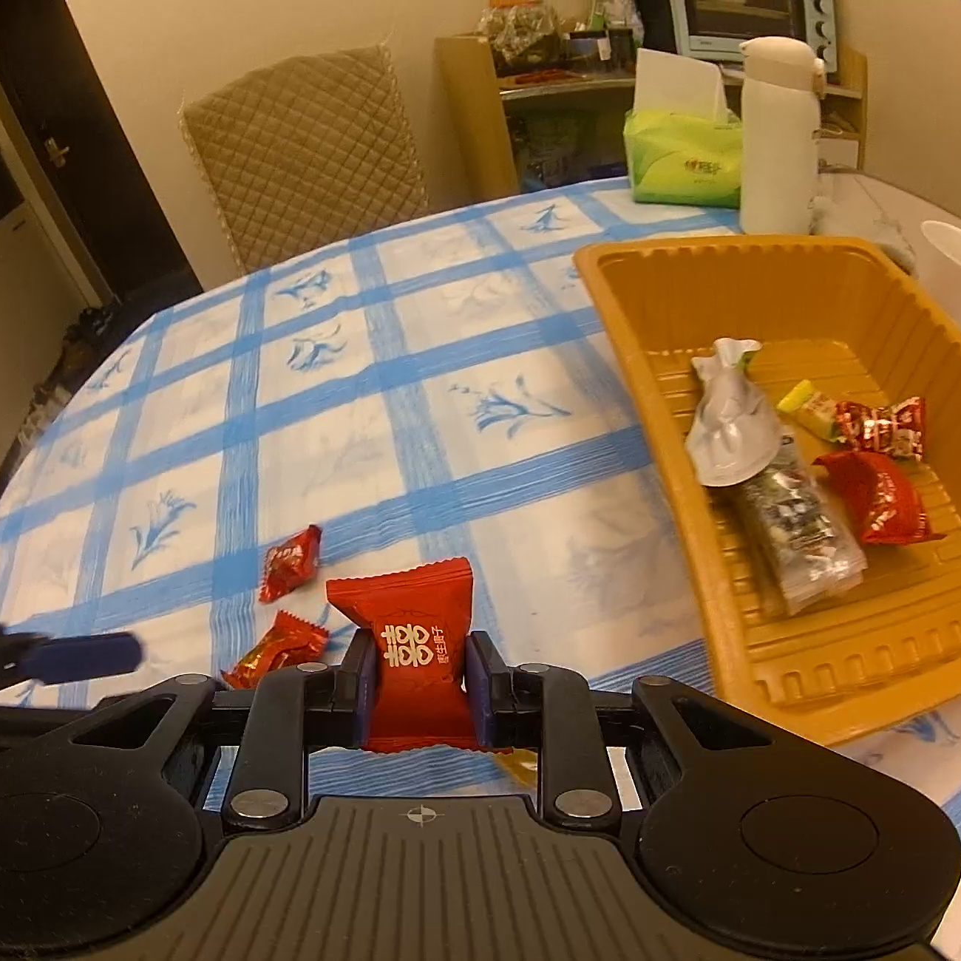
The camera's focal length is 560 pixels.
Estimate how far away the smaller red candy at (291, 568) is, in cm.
27.4
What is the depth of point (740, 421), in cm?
22.4
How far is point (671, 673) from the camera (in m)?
0.195
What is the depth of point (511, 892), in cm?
4.4
